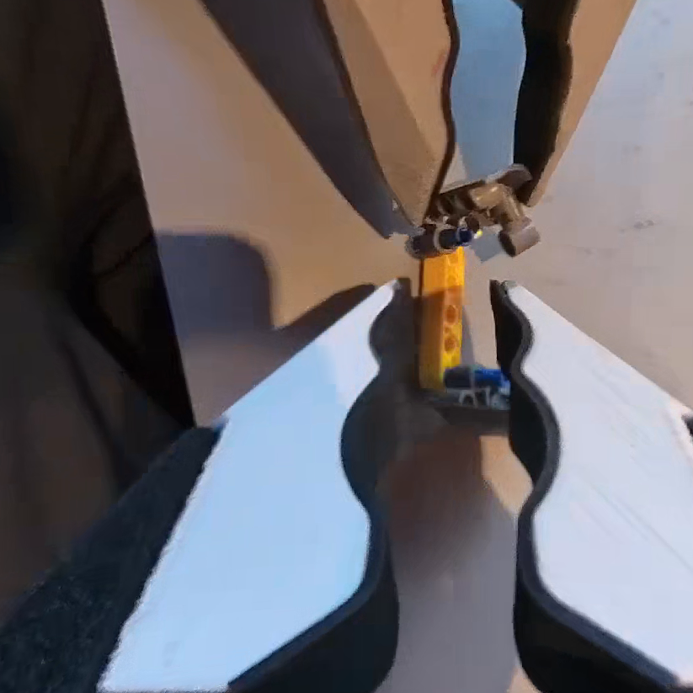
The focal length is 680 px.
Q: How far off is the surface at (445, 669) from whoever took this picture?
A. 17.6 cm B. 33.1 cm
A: A
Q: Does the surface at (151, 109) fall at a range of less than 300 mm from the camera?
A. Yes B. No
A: A
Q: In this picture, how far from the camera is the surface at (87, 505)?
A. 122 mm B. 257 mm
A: B
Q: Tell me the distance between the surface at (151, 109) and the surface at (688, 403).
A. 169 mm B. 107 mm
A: A
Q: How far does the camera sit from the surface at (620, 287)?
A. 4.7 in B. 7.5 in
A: B
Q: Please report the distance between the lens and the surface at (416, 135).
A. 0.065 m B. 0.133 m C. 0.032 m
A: B
